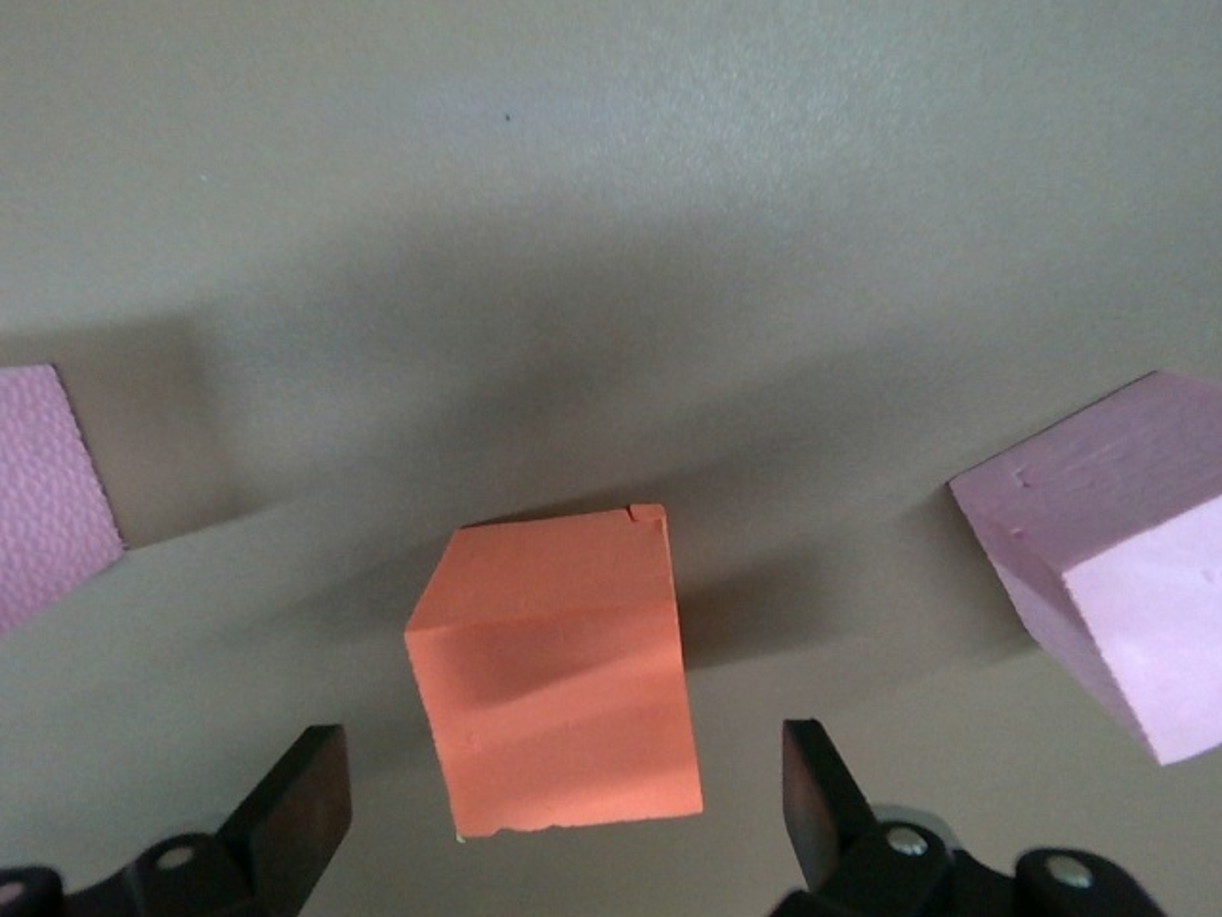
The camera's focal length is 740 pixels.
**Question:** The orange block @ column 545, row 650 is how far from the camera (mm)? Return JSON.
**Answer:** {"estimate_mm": 166}

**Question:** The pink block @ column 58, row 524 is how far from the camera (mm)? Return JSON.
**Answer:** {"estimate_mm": 201}

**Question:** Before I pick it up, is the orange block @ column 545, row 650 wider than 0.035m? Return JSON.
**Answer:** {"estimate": true}

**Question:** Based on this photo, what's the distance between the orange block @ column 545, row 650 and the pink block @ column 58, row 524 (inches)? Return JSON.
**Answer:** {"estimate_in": 5.7}

